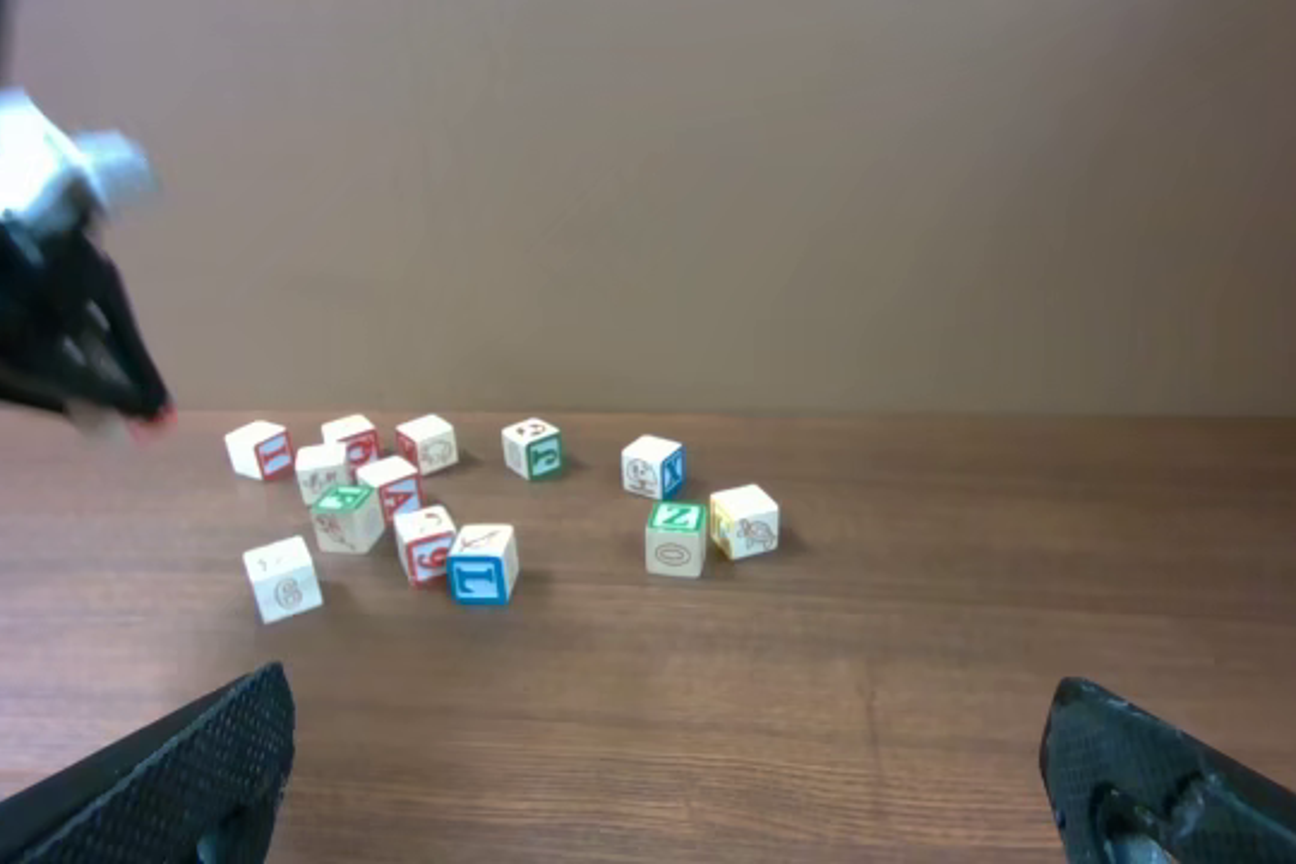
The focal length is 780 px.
[request] How wide is the blue-edged cube @ (481, 560), so I know how far to open the claw?
[reply] about 3.6 centimetres
[request] how far away is the blue-edged cube @ (481, 560) from the pale cube @ (279, 565)
[reply] about 10.3 centimetres
